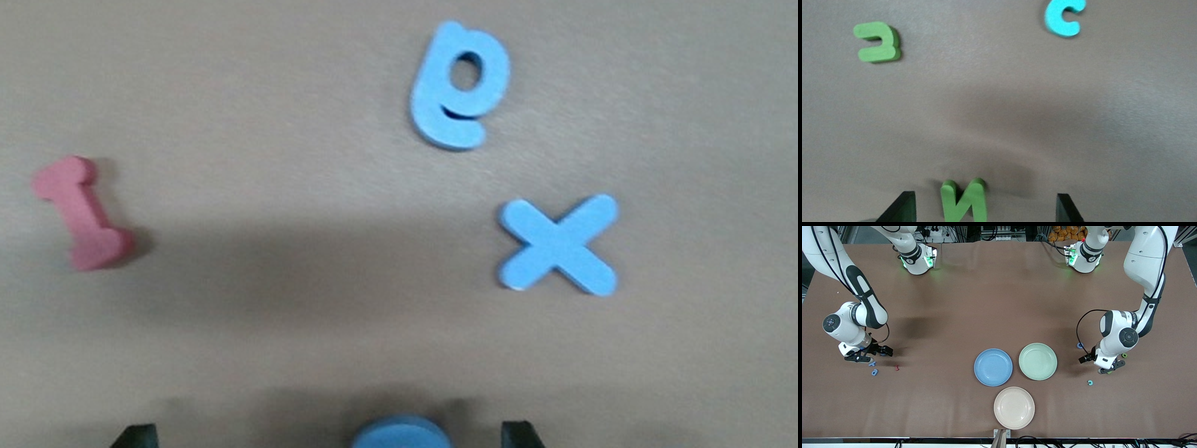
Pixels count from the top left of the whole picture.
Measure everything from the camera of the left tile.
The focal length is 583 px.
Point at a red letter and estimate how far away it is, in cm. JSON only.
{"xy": [83, 214], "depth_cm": 16.5}
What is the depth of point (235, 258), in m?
0.172
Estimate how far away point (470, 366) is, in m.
0.171
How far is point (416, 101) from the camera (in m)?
0.162
